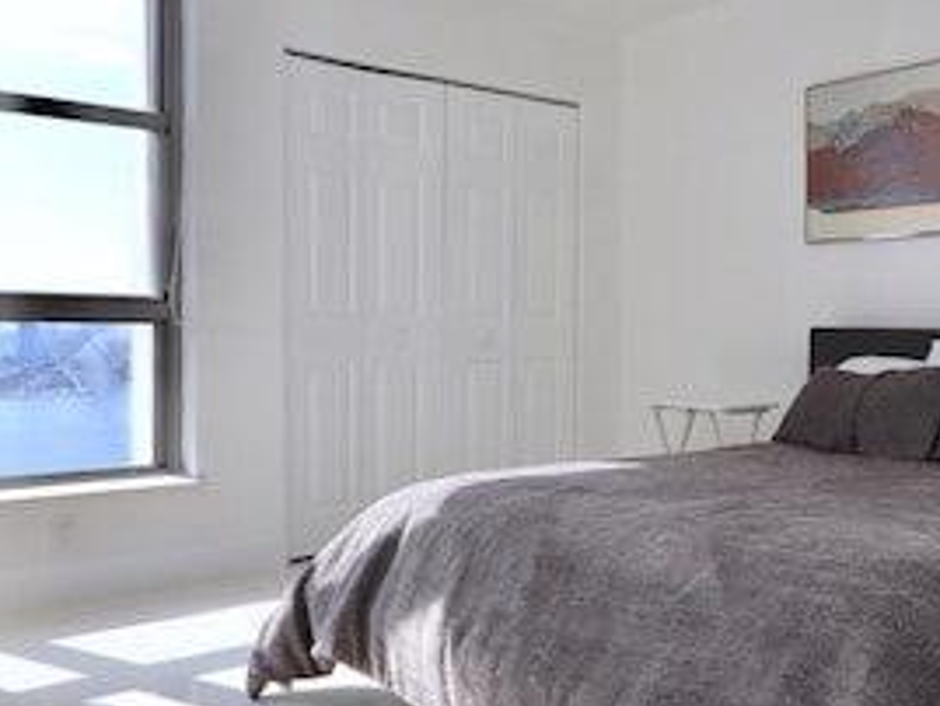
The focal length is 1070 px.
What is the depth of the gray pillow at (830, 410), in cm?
353.5
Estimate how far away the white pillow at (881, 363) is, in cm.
380.1
